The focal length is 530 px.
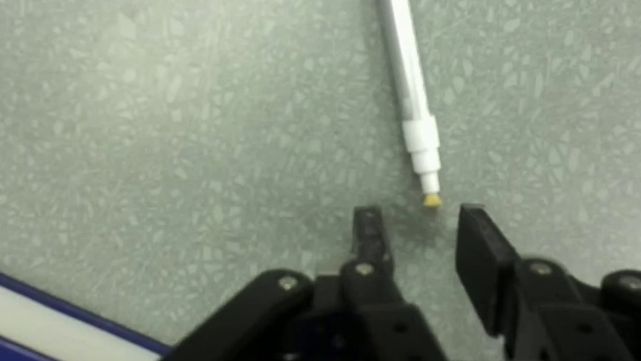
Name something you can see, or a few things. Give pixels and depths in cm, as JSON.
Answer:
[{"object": "pen", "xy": [402, 53], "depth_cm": 17.3}]

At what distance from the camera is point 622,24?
0.572 feet

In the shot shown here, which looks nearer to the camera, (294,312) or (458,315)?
(294,312)

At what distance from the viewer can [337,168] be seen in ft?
0.599

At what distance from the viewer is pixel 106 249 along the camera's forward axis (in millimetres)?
188

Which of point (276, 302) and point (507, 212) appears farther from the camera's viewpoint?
point (507, 212)

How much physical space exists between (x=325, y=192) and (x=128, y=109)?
0.239 ft

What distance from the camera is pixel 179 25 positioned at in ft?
0.580

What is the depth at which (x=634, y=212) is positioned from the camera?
183 millimetres

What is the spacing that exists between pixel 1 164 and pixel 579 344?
7.23 inches

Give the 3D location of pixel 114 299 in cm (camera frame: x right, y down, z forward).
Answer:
(-7.4, 4.3, 19.0)

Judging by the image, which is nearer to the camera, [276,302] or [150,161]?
[276,302]

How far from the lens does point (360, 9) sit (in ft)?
0.574

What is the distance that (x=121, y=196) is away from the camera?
7.28 inches

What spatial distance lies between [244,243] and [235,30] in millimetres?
73

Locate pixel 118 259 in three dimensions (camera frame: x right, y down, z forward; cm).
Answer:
(-7.1, 2.8, 18.8)

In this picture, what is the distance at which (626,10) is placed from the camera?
17.4 centimetres

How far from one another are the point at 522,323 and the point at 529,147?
3.16 inches
